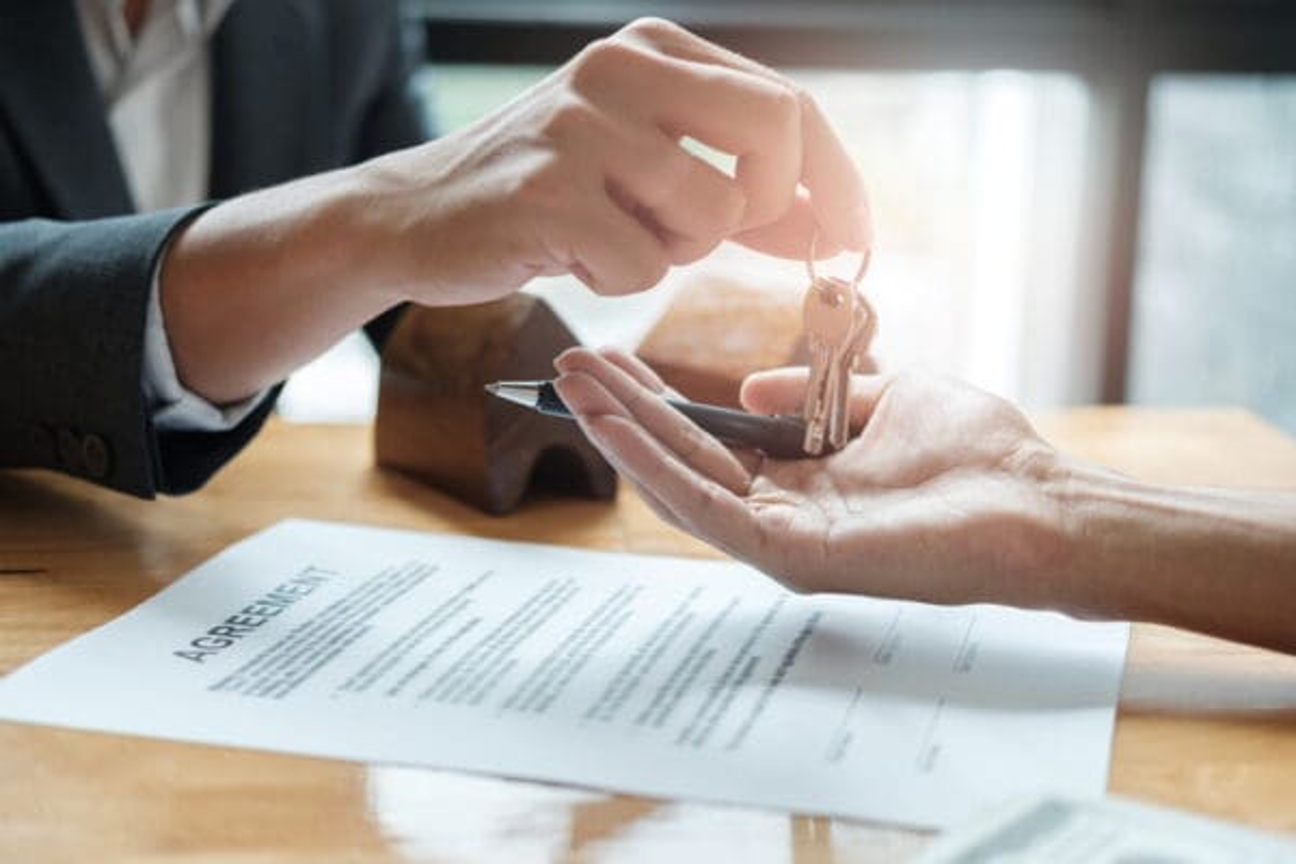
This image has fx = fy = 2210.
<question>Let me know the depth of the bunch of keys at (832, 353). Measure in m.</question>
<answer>0.776m</answer>
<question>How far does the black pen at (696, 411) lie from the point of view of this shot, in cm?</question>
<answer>78.4cm</answer>
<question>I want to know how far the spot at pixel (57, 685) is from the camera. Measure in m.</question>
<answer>0.657m</answer>
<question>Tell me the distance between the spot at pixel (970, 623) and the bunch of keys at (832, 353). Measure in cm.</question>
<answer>11.6cm</answer>
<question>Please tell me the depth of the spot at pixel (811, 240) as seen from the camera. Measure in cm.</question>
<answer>79.2cm</answer>
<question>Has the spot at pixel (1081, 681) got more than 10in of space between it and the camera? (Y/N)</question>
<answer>Y</answer>
